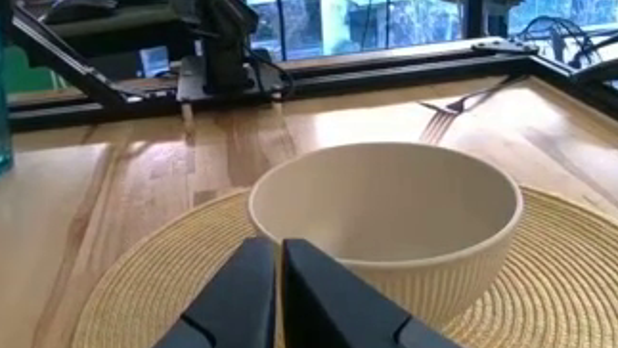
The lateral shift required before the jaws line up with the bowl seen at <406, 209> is 10 centimeters right.
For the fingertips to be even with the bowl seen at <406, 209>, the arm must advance 26 centimeters.
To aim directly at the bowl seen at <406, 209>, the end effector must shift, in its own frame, down.
